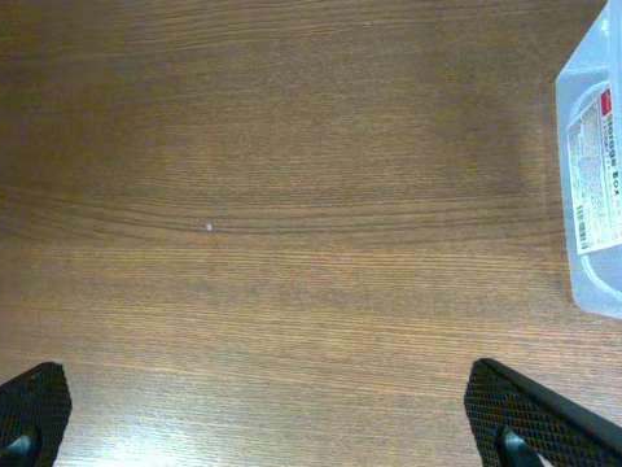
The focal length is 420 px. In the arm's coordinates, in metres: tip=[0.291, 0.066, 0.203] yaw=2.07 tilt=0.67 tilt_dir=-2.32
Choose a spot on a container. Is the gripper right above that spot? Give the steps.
Container: at (620, 84)
Going straight down, the gripper lands at: (340, 332)
Offset right in the picture ≈ 0.139 m
Offset up in the picture ≈ 0.119 m
Picture right, in the arm's axes = (cos(yaw), sin(yaw)) = (cos(2.07), sin(2.07)) = (-0.479, 0.878)
Picture up, in the arm's axes = (-sin(yaw), cos(yaw)) = (-0.878, -0.479)
Move = offset right · picture right + offset up · picture up = 0.139 · (-0.479, 0.878) + 0.119 · (-0.878, -0.479) = (-0.171, 0.065) m
New position = tip + move = (0.291, 0.066) + (-0.171, 0.065) = (0.120, 0.131) m
Length of the move = √((-0.171)² + 0.065²) = 0.183 m
Lined up (within 0.02 m)? 0.183 ≥ 0.02, so no
